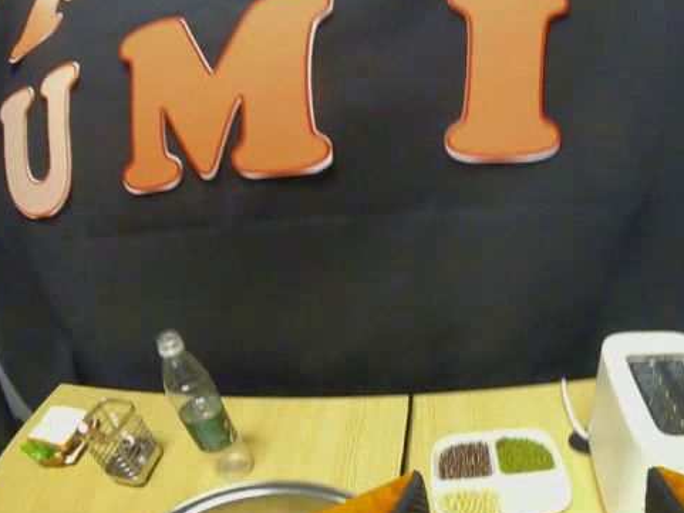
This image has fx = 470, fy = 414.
the spot at (664, 185) depth: 50.6 cm
measured depth of the spot at (471, 282): 63.3 cm
nearer item, the spot at (593, 304) vs the spot at (642, 445): the spot at (642, 445)
distance camera to the spot at (164, 442): 58.6 cm
estimated depth of the spot at (312, 371): 74.5 cm
the spot at (351, 162) depth: 61.3 cm
the spot at (593, 304) → the spot at (642, 445) length: 37.6 cm
the spot at (164, 442) distance from the spot at (664, 185): 83.4 cm
